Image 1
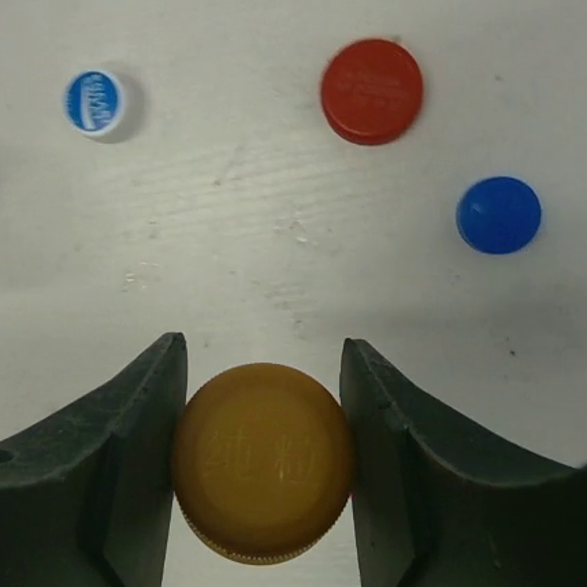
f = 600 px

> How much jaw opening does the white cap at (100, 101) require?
0.025 m.
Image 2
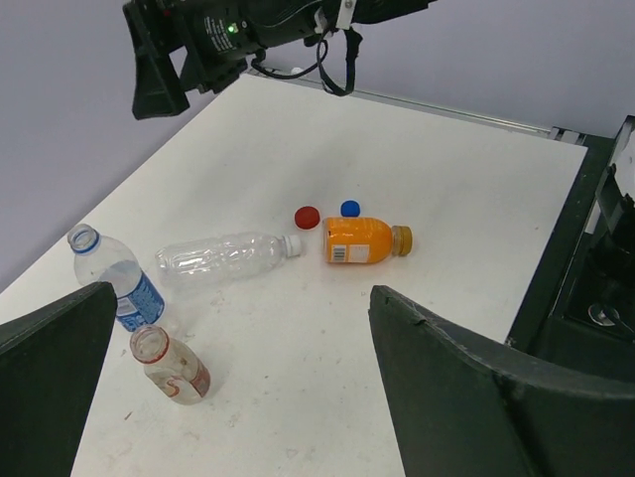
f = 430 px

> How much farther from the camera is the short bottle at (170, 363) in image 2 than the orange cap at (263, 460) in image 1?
0.338 m.
